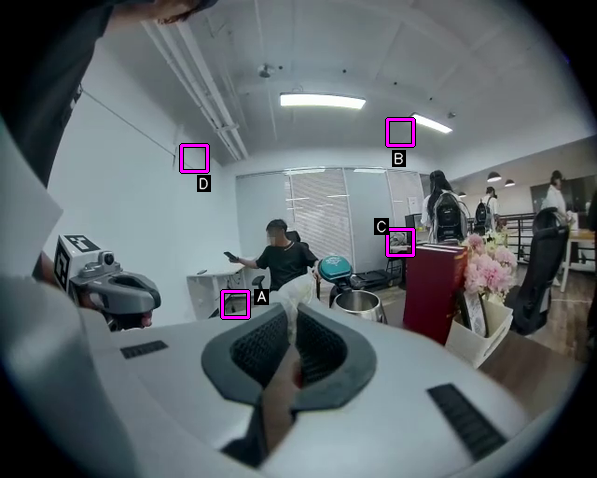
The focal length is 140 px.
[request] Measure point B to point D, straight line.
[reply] 14.9 feet
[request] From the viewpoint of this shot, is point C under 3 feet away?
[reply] No
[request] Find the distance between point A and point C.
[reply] 9.7 feet
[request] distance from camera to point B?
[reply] 8.7 feet
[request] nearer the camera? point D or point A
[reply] Point D
